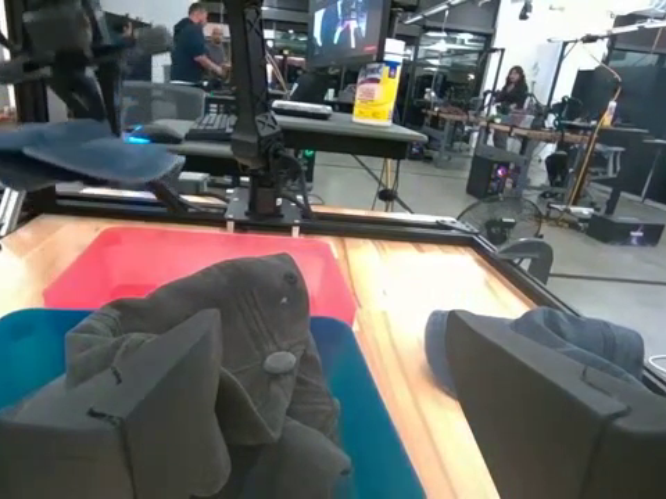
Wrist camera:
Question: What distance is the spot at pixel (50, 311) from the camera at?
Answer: 320 millimetres

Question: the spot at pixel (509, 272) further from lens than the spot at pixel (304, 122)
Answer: no

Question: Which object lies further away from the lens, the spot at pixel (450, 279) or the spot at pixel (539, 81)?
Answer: the spot at pixel (539, 81)

